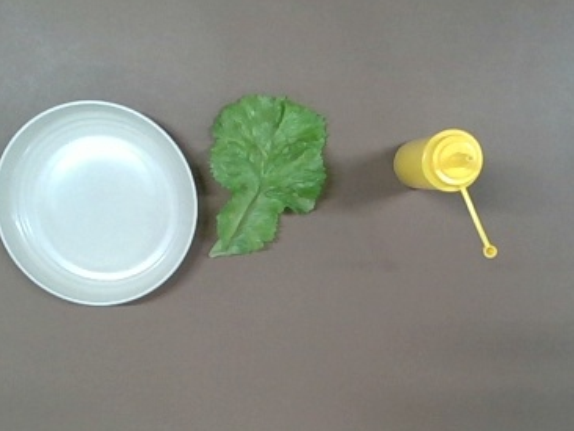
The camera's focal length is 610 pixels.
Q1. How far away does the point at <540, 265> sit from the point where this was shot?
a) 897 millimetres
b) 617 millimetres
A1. b

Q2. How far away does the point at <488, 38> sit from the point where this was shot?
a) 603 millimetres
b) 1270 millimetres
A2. a

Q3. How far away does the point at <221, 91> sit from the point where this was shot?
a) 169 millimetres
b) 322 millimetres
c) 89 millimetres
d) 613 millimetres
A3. d

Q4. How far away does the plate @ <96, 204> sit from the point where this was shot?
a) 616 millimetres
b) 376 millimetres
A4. a

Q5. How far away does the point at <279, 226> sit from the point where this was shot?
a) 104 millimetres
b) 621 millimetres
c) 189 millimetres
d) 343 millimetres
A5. b

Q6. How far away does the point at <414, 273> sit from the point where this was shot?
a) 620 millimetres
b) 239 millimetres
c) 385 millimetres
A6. a

